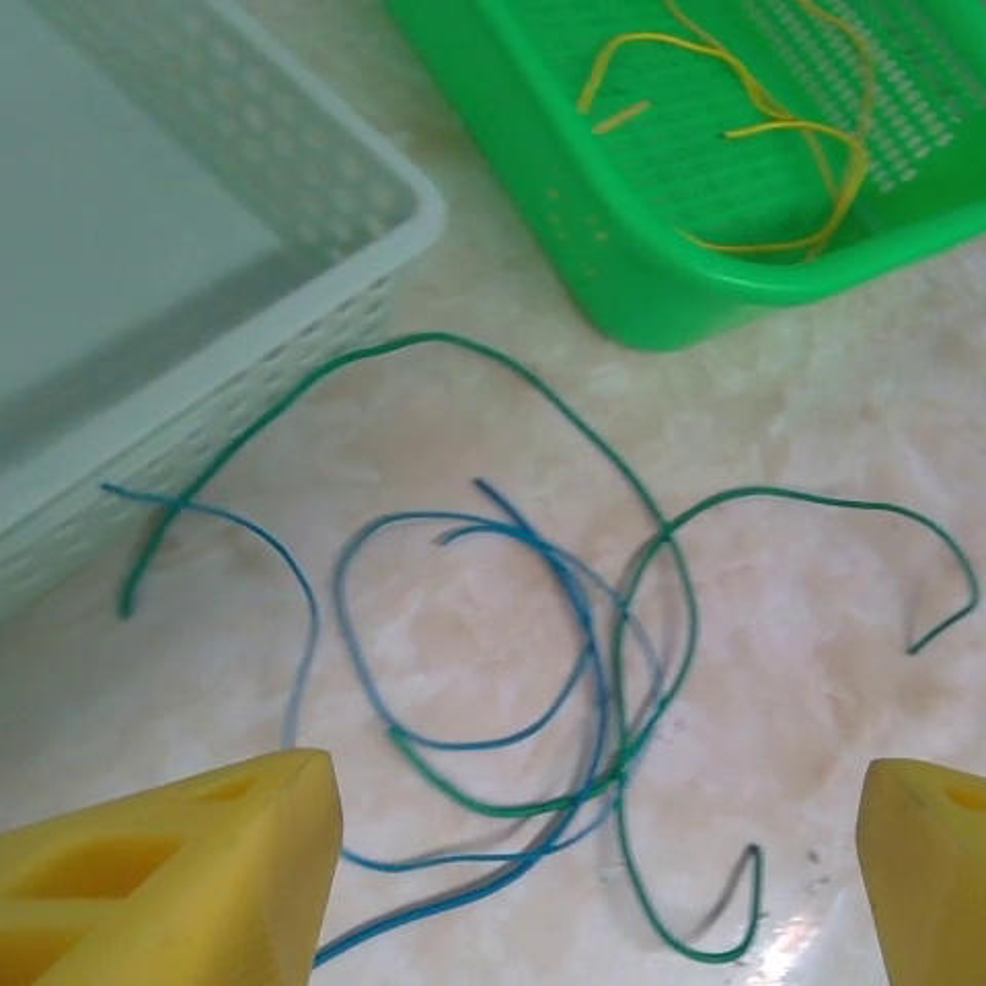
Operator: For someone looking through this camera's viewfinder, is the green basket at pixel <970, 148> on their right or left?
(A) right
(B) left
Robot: A
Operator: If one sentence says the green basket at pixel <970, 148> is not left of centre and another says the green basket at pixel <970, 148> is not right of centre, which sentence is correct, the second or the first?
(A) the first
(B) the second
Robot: A
